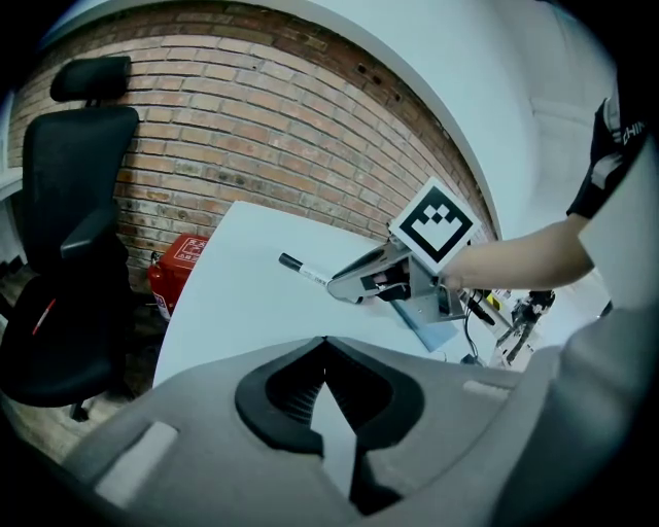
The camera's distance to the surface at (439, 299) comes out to 6.4 inches.
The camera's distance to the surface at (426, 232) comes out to 5.0 inches.
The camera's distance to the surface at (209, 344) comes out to 4.1 inches.
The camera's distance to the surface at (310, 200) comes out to 24.0 inches.
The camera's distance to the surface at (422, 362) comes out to 2.4 inches.
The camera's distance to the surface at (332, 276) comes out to 10.9 inches.
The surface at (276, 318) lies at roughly 6.2 inches from the camera.
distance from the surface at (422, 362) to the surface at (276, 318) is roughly 5.5 inches
